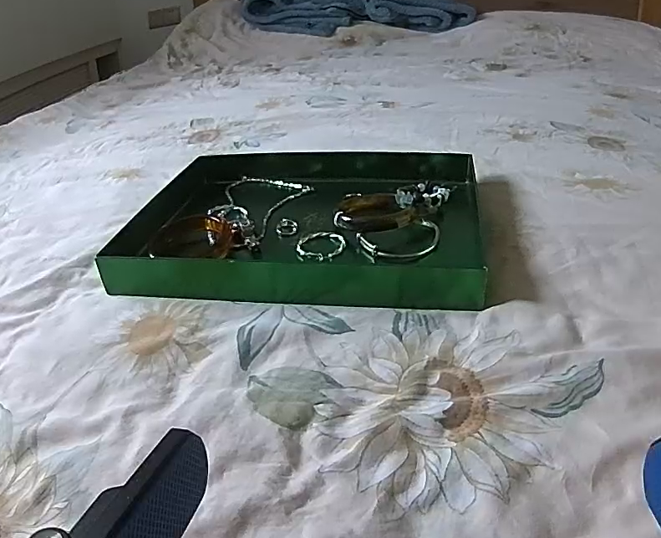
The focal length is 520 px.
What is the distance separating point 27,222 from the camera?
555 mm

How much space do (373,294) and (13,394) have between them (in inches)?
10.56

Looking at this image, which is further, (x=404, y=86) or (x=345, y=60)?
(x=345, y=60)

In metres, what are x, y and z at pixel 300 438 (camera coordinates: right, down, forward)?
(-0.017, 0.087, 0.257)

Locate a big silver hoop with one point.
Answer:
(403, 245)

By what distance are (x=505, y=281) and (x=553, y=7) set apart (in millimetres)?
1682

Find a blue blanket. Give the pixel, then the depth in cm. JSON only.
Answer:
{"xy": [348, 7], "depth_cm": 147.4}

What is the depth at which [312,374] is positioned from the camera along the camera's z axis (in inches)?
11.70

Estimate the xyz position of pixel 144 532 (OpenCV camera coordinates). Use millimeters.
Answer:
(-36, 47, 82)

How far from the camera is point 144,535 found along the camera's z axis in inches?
3.21

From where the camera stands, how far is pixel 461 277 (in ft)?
1.07

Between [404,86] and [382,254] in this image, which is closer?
[382,254]

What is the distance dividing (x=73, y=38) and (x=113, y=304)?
6.473ft

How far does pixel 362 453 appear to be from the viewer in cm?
24.5

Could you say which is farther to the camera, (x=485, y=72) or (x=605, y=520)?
(x=485, y=72)

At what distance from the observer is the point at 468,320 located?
0.33m

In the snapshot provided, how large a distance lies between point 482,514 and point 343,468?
7.1cm

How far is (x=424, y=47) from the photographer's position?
1.34 metres

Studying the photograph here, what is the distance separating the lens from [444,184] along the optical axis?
50.8 centimetres
